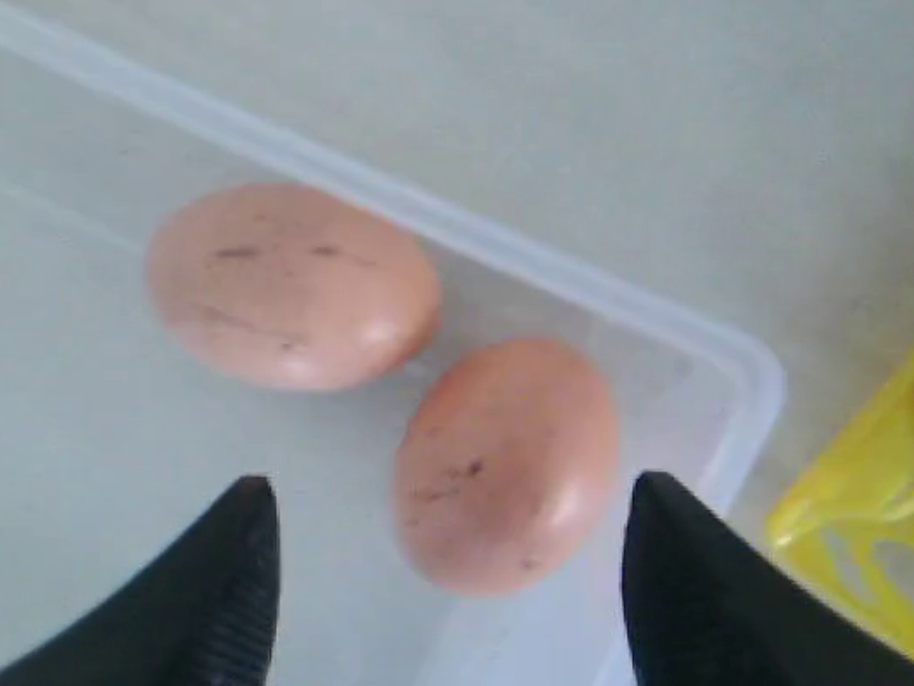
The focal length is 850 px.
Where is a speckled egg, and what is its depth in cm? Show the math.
Pixel: (507, 463)
Endpoints: (507, 341), (507, 591)
Apparent span = 591 − 341 = 250 px
True span ≈ 4.8 cm
Depth = focal length × true span ÷ apparent span = 850 × 4.8 ÷ 250 = 16.3 cm
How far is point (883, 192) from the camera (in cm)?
19.3
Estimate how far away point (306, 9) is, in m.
0.20
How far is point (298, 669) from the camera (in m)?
0.21
